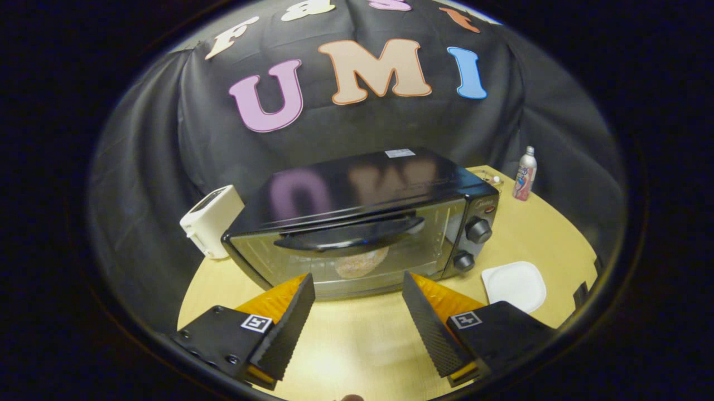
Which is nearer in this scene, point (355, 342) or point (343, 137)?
point (355, 342)

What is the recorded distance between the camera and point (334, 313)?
24.9 cm

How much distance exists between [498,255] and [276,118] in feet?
2.541

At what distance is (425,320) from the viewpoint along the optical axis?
8.2cm

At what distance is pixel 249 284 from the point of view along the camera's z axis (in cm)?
31.4

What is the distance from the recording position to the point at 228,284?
1.027 feet

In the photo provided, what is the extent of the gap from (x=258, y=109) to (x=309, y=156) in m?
0.293

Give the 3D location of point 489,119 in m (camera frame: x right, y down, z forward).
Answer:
(0.541, -0.431, 0.543)

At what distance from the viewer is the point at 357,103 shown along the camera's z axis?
50.5 centimetres

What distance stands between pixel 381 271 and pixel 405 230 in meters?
0.099

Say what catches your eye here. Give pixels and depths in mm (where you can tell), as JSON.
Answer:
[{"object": "white plate", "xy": [514, 284]}, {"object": "white appliance", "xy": [211, 221], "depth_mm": 365}, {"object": "table", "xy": [357, 345]}, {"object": "spray can", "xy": [524, 174]}, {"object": "oven door", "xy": [346, 259]}]

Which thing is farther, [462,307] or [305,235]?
[305,235]

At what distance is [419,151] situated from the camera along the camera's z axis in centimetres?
32.3

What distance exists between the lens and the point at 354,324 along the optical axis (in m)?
0.225

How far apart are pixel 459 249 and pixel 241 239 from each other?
0.858ft

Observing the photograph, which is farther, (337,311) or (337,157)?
(337,157)

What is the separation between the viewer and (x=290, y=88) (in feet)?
1.467

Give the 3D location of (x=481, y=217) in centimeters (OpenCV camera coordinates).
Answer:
(13.9, 1.3, 18.1)
